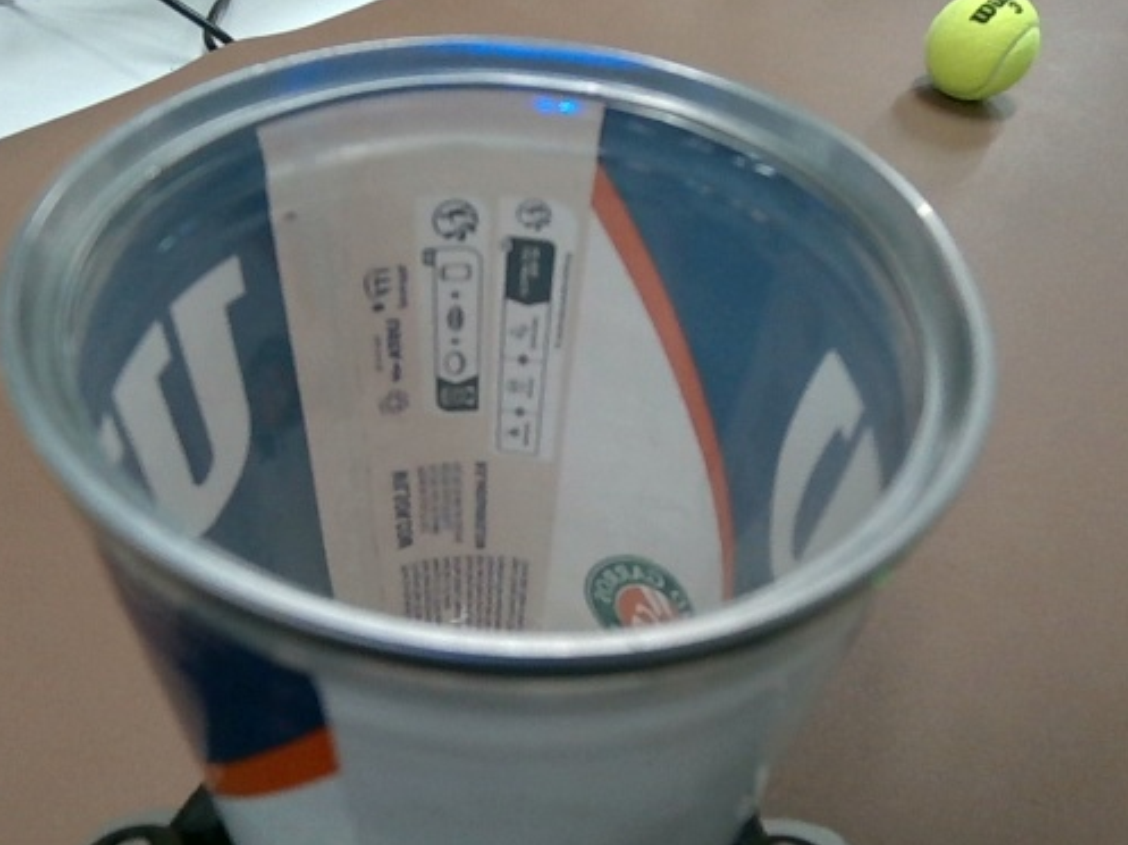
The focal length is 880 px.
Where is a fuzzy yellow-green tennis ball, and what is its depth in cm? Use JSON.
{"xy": [983, 39], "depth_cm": 56.3}
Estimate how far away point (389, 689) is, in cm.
6.2
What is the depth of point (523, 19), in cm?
63.6
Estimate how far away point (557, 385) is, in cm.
13.6
